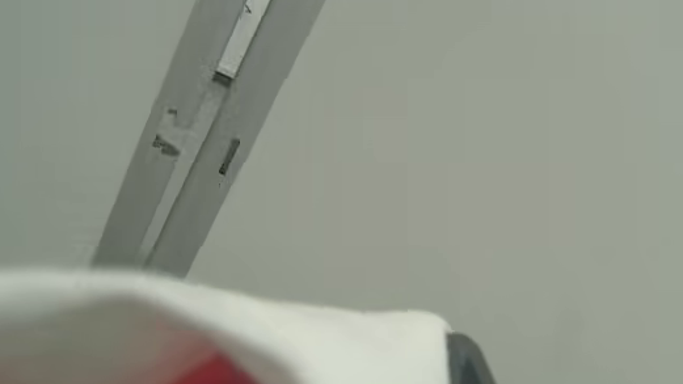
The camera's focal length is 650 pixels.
<question>The point at (198, 209) — depth?
1: 90.3 cm
2: 40.2 cm
3: 60.3 cm
4: 135.2 cm</question>
<answer>3</answer>
<question>The point at (236, 153) — depth?
1: 91.1 cm
2: 58.8 cm
3: 38.0 cm
4: 141.1 cm</question>
<answer>2</answer>
<question>The point at (585, 214) — depth?
1: 70.8 cm
2: 142.7 cm
3: 287.6 cm
4: 35.1 cm</question>
<answer>1</answer>
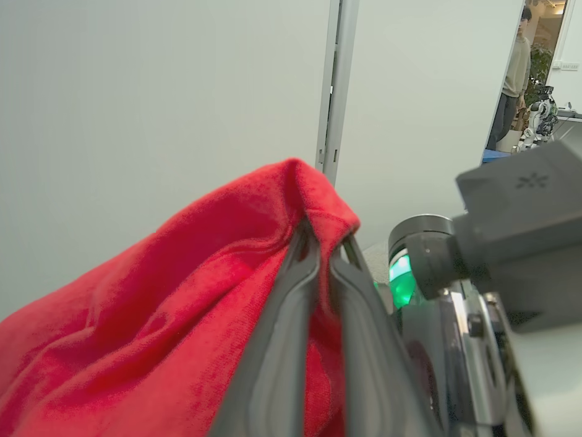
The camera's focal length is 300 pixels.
<question>The point at (187, 36) — depth?
1: 31.1 cm
2: 121.4 cm
3: 77.1 cm
4: 49.0 cm</question>
<answer>4</answer>
<question>The point at (410, 43) — depth?
1: 80.7 cm
2: 153.9 cm</question>
<answer>1</answer>
<question>The point at (48, 147) — depth?
1: 25.4 cm
2: 14.5 cm
3: 44.6 cm
4: 78.3 cm</question>
<answer>3</answer>
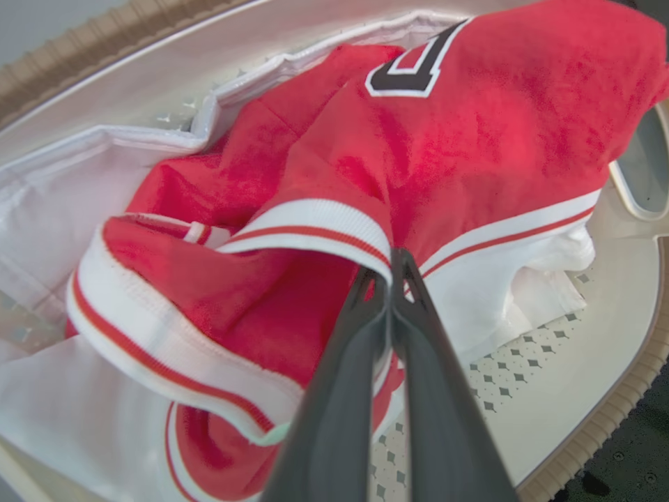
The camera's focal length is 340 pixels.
<question>The point at (426, 340) — depth?
1: 66.9 cm
2: 7.1 cm
3: 31.7 cm
4: 15.0 cm</question>
<answer>2</answer>
<question>The point at (607, 291) — depth?
1: 17.8 cm
2: 6.5 cm
3: 10.8 cm
4: 29.4 cm</question>
<answer>1</answer>
<question>The point at (159, 253) — depth?
1: 20.7 cm
2: 10.5 cm</question>
<answer>2</answer>
